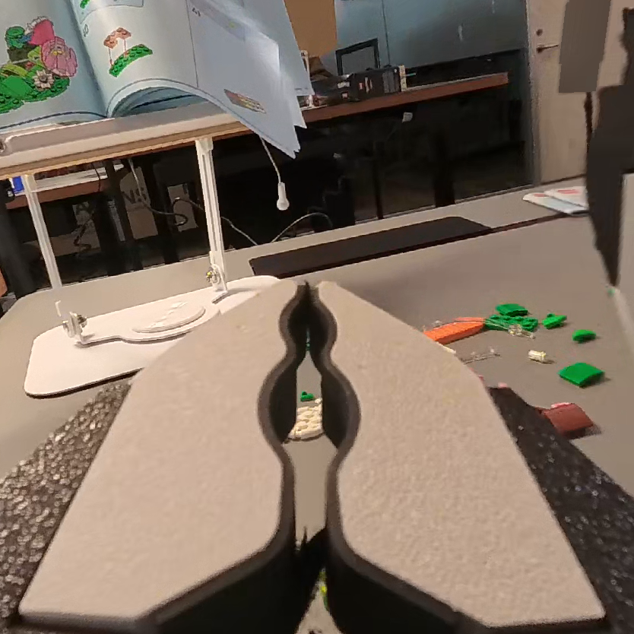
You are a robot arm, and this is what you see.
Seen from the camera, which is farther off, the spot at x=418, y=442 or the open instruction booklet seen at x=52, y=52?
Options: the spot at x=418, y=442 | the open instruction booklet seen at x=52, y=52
the open instruction booklet seen at x=52, y=52
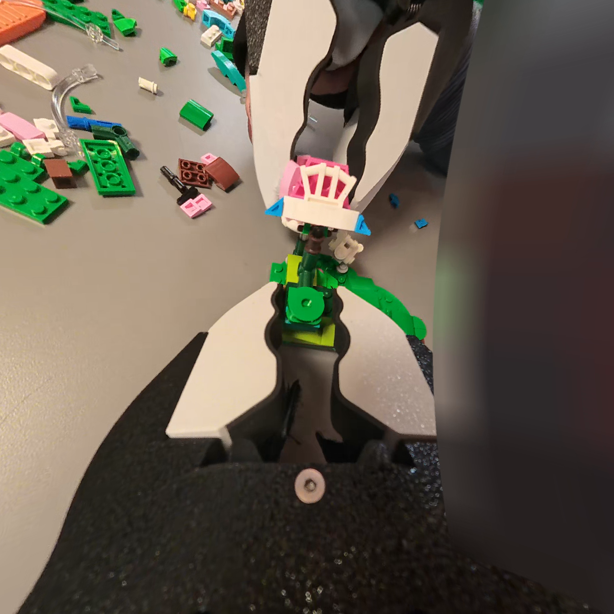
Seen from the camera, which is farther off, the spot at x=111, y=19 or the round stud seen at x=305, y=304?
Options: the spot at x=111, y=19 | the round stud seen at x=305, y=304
the spot at x=111, y=19
